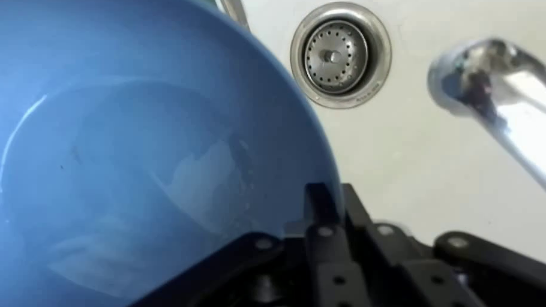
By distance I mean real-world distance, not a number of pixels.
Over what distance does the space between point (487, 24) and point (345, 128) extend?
19.1cm

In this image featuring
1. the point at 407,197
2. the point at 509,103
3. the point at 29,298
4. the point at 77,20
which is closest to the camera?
the point at 509,103

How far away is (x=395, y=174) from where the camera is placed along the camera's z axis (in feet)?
1.60

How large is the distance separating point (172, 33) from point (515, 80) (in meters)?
0.12

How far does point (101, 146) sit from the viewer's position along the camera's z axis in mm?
200

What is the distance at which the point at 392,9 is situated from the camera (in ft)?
1.58

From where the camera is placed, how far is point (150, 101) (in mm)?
195

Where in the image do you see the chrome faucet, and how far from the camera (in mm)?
(537, 117), 141 mm

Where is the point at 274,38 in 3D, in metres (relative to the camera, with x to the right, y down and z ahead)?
(0.001, -0.122, 0.469)

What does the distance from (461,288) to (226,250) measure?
5.7cm

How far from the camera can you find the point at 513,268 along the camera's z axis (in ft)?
0.36

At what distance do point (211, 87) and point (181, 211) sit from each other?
0.208 feet

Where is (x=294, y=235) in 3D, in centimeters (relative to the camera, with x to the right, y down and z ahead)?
(0.6, 2.5, 13.5)

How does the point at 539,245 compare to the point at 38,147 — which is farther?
the point at 539,245

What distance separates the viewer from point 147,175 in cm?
20.5

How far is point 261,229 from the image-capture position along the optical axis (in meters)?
0.20

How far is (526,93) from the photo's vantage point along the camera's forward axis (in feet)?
0.46

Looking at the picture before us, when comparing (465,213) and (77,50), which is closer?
(77,50)
